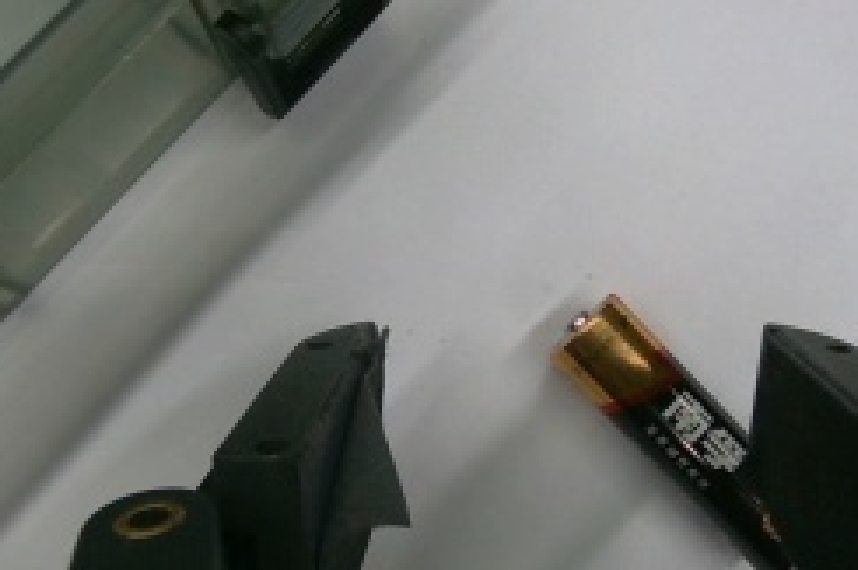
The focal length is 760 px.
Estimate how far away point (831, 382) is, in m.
0.073
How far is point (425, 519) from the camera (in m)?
0.117
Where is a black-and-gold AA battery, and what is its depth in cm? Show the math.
Pixel: (614, 358)
Edge pixels: (660, 464), (718, 407)
Apparent size = √((718 − 660)² + (464 − 407)²) = 81 px
Real size ≈ 1.2 cm
Distance = focal length × real size / apparent size = 760 × 1.2 / 81 = 11.3 cm
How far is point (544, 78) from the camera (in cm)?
12.6
